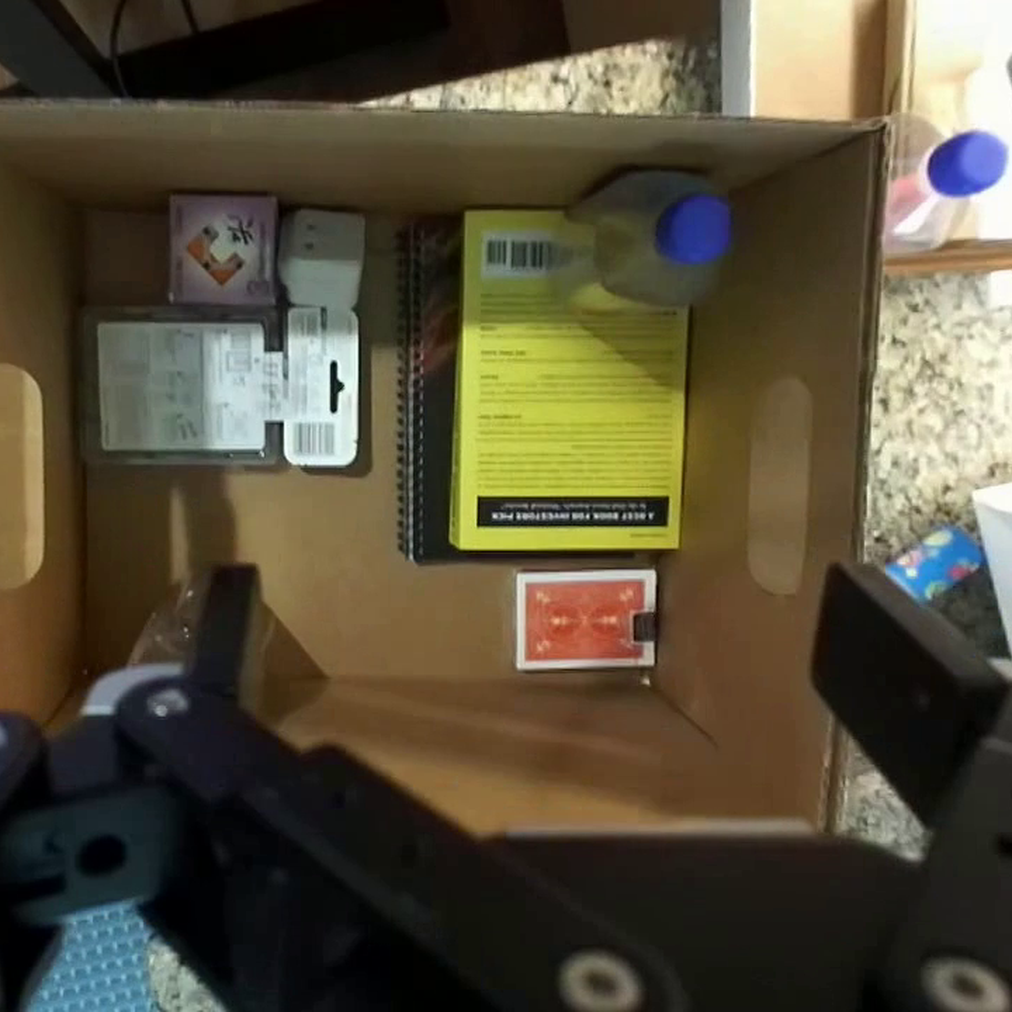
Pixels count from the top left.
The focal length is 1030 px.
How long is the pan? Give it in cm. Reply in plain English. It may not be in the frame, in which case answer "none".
none
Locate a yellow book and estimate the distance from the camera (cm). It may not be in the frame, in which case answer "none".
[572, 420], 63.4 cm
